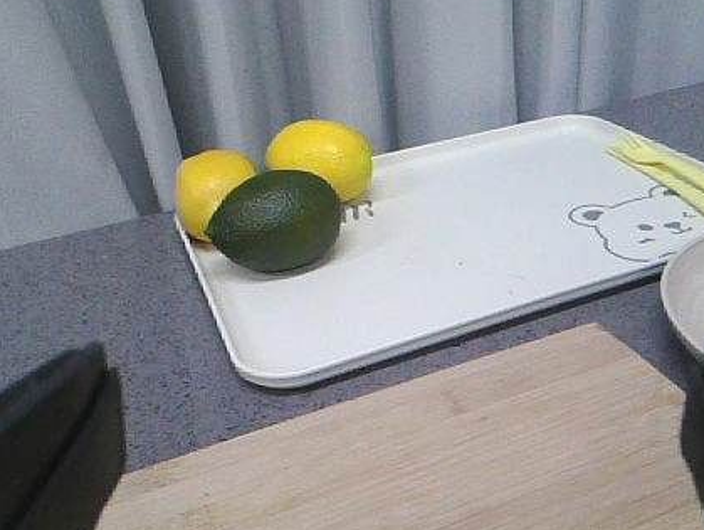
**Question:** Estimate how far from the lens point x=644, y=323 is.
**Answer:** Approximately 45.1 cm.

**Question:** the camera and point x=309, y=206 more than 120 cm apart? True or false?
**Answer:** False.

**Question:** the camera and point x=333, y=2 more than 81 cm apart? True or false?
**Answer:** False.

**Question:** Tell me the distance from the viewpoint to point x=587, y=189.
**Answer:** Approximately 60.8 cm.

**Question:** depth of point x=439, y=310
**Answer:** Approximately 47.9 cm.

